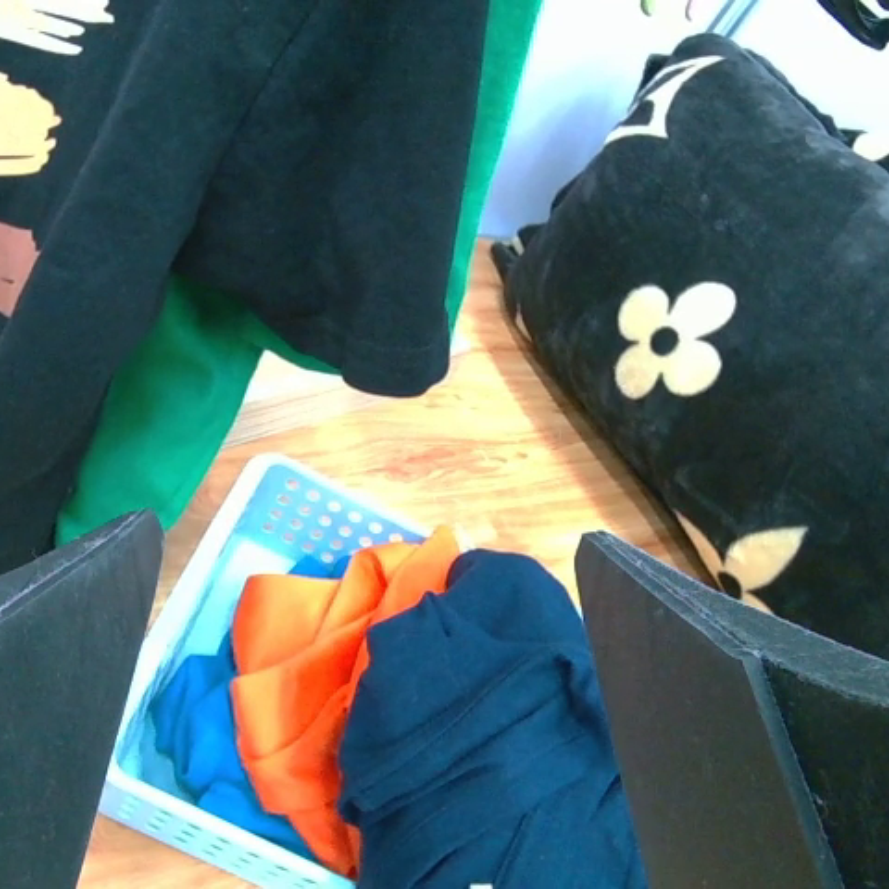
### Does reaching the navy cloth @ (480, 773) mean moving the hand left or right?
Right.

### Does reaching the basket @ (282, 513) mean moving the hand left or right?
Left.

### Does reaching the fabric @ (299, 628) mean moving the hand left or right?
Left.

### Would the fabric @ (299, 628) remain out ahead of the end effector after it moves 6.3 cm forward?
Yes.

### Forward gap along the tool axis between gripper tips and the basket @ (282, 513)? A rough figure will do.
0.19 m.

